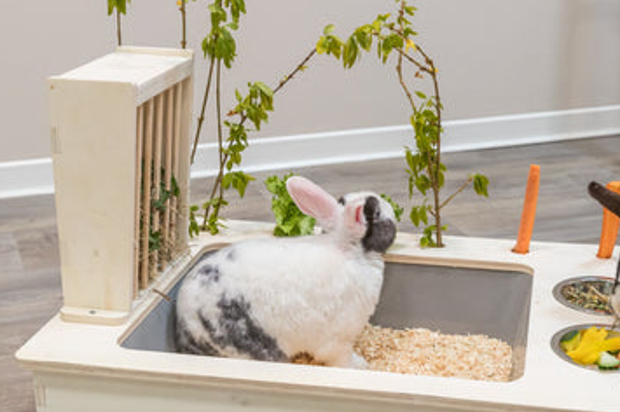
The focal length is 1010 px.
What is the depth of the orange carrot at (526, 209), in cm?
161.4
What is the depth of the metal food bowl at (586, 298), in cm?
151.6
